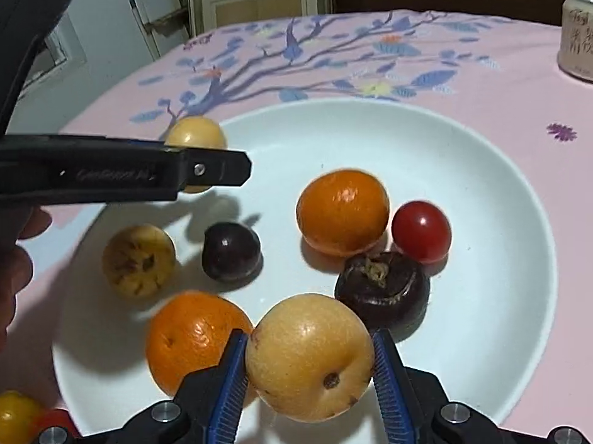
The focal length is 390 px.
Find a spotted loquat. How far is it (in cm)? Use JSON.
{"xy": [139, 260], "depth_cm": 18.7}
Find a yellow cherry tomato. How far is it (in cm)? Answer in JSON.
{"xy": [12, 420], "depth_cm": 13.9}
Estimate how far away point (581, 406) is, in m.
0.127
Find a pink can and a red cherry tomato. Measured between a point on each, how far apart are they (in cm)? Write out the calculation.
Pink can: pixel (587, 37), depth ≈ 27.3 cm
Red cherry tomato: pixel (422, 231), depth ≈ 17.2 cm
Difference across the image ≈ 29.9 cm
Depth difference = 27.3 − 17.2 = 10.1 cm
Distance = √(difference across the image² + depth difference²) = √(29.9² + 10.1²) = 31.6 cm
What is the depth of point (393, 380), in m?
0.092
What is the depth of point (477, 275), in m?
0.174
